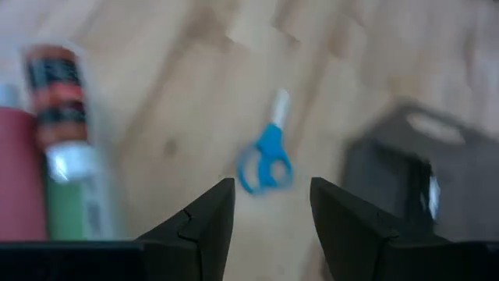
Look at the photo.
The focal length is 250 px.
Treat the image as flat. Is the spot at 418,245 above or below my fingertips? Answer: below
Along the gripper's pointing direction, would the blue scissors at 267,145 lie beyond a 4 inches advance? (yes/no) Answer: yes
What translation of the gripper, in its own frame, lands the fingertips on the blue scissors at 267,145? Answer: right 0.3 inches; down 1.7 inches; forward 6.6 inches
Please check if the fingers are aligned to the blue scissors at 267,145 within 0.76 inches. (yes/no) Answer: no
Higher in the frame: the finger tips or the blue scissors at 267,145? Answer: the blue scissors at 267,145
